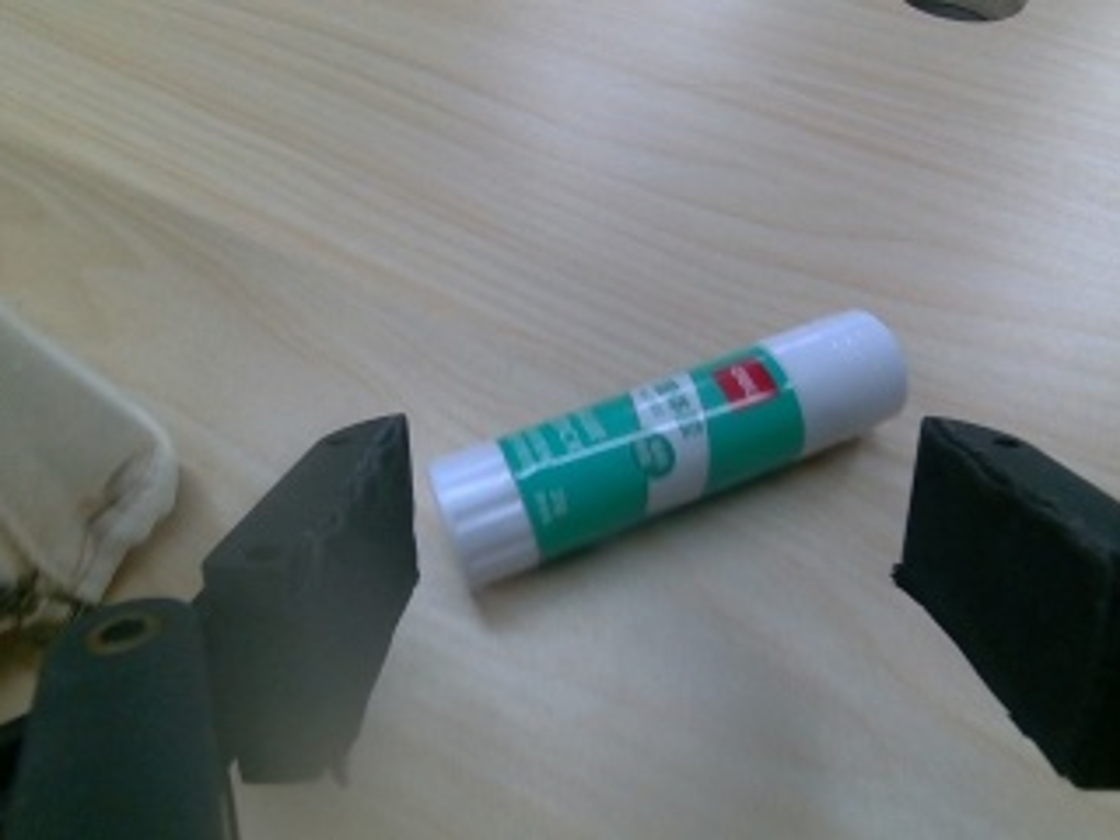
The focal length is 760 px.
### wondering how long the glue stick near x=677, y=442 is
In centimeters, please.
9.6 centimetres

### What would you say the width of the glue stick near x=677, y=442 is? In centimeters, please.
2.4 centimetres

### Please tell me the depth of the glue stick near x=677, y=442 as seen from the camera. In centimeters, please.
14.4 centimetres

